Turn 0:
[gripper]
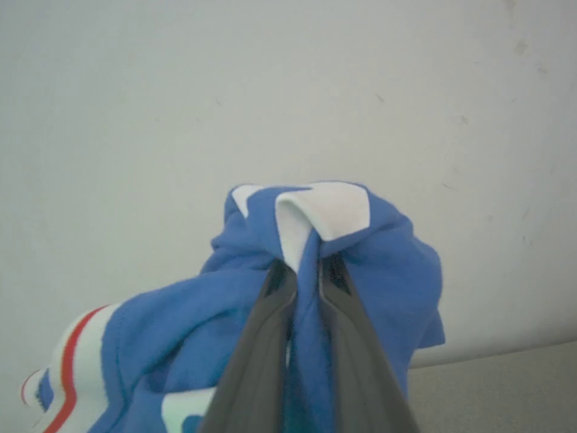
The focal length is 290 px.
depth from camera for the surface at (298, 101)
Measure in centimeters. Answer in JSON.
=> {"estimate_cm": 34.9}
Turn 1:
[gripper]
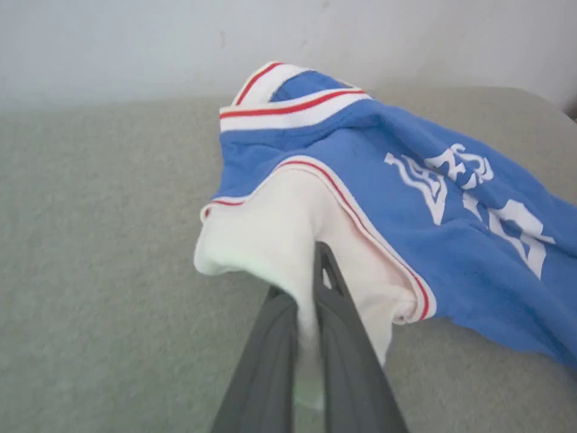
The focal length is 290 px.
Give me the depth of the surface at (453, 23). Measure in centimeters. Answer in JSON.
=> {"estimate_cm": 43.1}
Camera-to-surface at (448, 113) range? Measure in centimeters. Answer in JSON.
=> {"estimate_cm": 34.8}
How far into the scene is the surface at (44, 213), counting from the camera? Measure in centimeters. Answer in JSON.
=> {"estimate_cm": 18.5}
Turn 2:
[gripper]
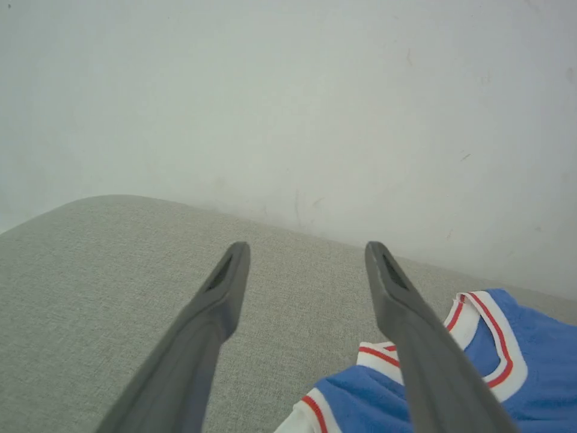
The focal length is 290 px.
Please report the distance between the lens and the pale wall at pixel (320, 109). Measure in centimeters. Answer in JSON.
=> {"estimate_cm": 44.1}
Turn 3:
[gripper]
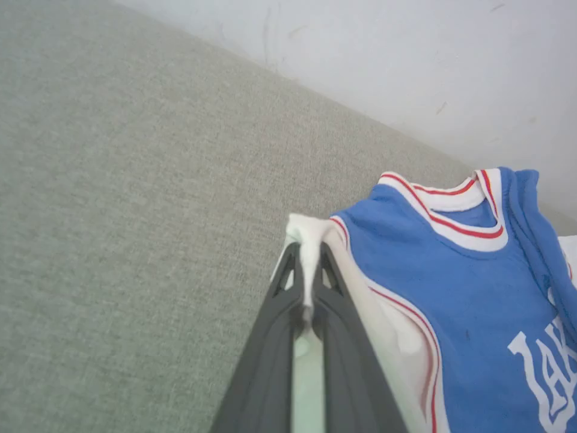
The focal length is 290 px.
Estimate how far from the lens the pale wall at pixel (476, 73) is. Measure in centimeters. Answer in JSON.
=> {"estimate_cm": 36.5}
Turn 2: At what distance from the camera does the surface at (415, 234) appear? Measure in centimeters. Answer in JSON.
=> {"estimate_cm": 48.8}
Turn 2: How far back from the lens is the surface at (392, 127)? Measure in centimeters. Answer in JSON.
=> {"estimate_cm": 42.3}
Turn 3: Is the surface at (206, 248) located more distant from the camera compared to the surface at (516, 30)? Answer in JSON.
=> {"estimate": false}
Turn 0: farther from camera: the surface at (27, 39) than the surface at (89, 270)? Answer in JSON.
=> {"estimate": false}
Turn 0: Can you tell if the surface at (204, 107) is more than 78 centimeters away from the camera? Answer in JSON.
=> {"estimate": false}
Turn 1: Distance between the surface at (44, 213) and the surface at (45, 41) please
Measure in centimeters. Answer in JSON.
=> {"estimate_cm": 23.0}
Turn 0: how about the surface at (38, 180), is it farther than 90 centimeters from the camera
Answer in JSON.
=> {"estimate": false}
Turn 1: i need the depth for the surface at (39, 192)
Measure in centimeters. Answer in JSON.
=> {"estimate_cm": 19.4}
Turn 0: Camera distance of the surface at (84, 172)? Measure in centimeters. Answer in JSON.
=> {"estimate_cm": 37.9}
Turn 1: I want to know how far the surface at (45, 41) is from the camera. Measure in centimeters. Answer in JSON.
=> {"estimate_cm": 30.7}
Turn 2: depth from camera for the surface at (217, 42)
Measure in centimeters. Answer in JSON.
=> {"estimate_cm": 43.9}
